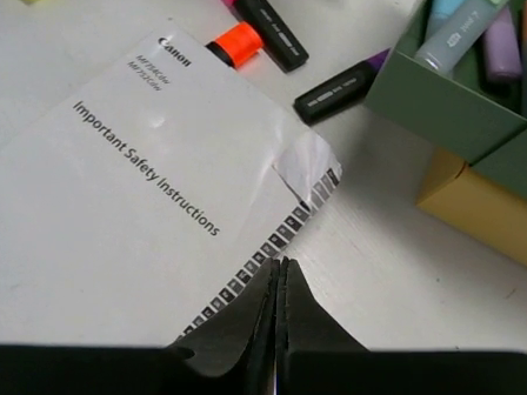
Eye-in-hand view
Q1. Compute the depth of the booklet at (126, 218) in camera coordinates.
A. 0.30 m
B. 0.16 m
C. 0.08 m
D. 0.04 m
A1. A

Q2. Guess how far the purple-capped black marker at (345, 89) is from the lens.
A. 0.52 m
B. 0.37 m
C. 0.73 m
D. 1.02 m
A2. B

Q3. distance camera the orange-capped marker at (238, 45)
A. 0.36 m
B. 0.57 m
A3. A

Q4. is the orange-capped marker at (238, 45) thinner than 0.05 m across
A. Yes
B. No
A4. A

